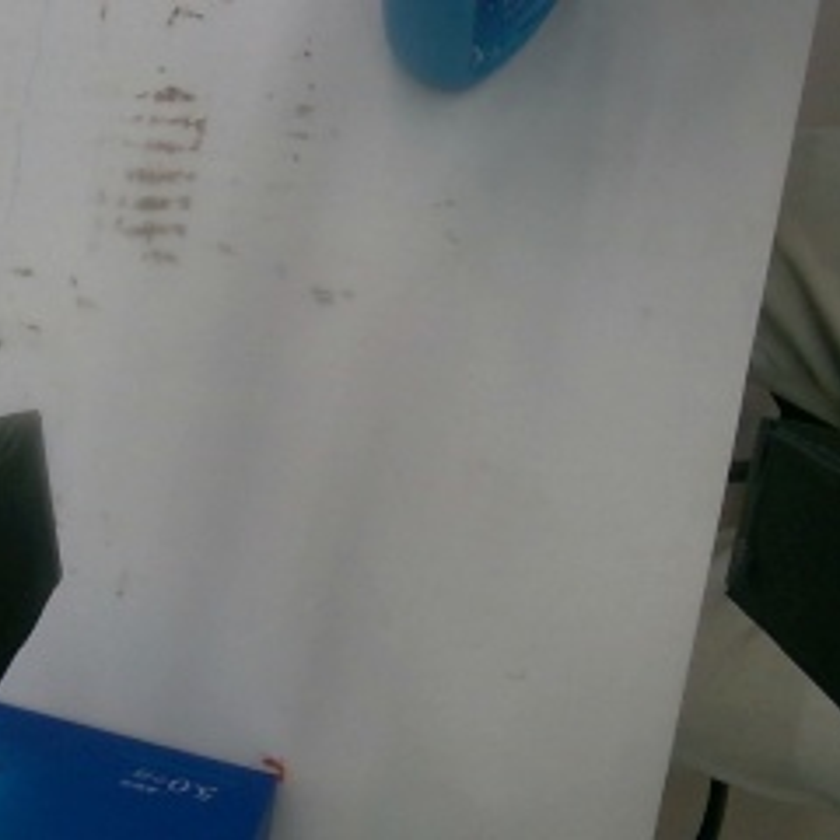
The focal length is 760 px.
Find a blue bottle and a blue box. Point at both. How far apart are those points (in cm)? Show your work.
Blue bottle: at (453, 36), depth ≈ 25.3 cm
Blue box: at (54, 778), depth ≈ 27.0 cm
Gap across the image ≈ 29.2 cm
Depth gap = 27.0 - 25.3 = 1.7 cm
Straight-line distance = sqrt(gap across the image^2 + depth gap^2) = sqrt(29.2^2 + 1.7^2) = 29.2 cm
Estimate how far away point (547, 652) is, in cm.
28.8
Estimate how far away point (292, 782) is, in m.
0.299
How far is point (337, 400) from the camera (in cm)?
29.9
